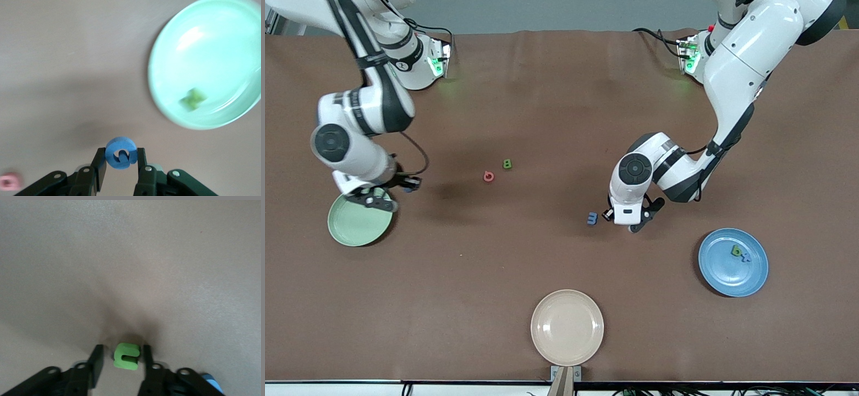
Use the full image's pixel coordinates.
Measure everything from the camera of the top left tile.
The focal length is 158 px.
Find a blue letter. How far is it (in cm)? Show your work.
Location: (120, 152)
Edges: (107, 161), (135, 144)
Apparent size = √((135 - 107)² + (161 - 144)²) = 33 px
Physical size ≈ 3.1 cm
Distance = focal length · physical size / apparent size = 158 · 3.1 / 33 = 14.8 cm
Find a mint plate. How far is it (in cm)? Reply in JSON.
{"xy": [212, 65], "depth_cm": 25.9}
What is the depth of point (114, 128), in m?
0.277
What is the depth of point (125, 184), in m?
0.310
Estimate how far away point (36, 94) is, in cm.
25.1
